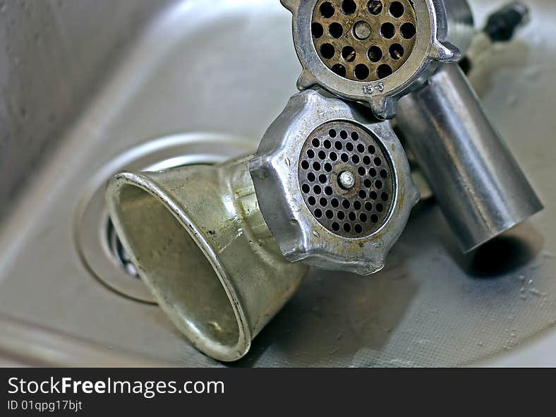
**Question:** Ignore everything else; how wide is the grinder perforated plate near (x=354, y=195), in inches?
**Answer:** approx. 1.9 in

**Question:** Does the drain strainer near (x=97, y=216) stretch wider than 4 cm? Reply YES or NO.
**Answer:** YES

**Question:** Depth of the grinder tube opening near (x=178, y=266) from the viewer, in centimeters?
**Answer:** approx. 53.1 cm

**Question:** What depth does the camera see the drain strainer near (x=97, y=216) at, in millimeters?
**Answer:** approx. 592 mm

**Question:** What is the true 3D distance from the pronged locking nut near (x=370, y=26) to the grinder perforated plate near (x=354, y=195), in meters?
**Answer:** approx. 0.069 m

